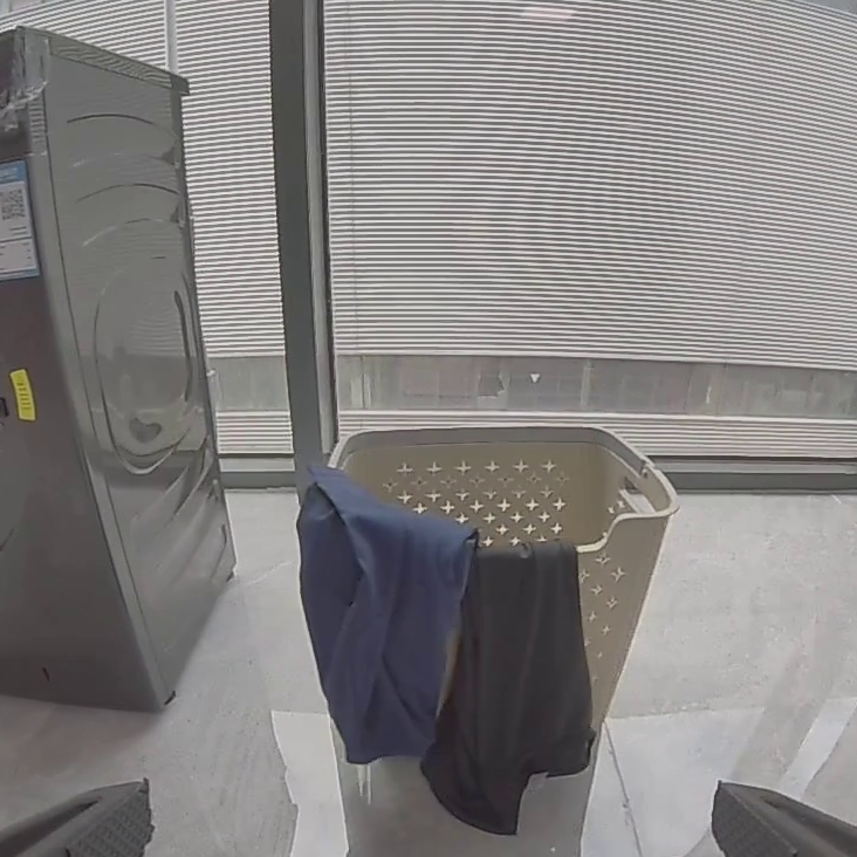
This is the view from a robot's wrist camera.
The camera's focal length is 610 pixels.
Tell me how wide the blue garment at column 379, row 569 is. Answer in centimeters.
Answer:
Just about 14.6 cm.
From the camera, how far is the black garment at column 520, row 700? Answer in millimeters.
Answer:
The depth is 626 mm.
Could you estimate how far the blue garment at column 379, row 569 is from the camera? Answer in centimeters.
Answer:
55.0 cm.
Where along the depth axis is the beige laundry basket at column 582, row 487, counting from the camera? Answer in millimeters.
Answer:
838 mm or so.
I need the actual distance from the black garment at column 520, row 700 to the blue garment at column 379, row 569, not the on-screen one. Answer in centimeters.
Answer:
~22.6 cm
